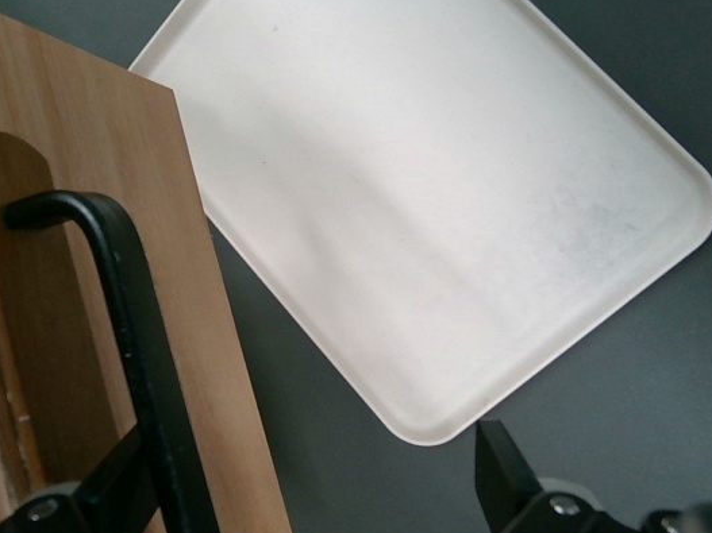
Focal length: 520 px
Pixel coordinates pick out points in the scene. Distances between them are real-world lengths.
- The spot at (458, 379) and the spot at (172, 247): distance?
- Approx. 24.0 cm
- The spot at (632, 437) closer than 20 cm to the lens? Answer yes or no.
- No
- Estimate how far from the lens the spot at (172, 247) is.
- Approx. 21.3 cm
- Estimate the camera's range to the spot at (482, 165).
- Approx. 35.8 cm
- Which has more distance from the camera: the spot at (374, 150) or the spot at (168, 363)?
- The spot at (374, 150)
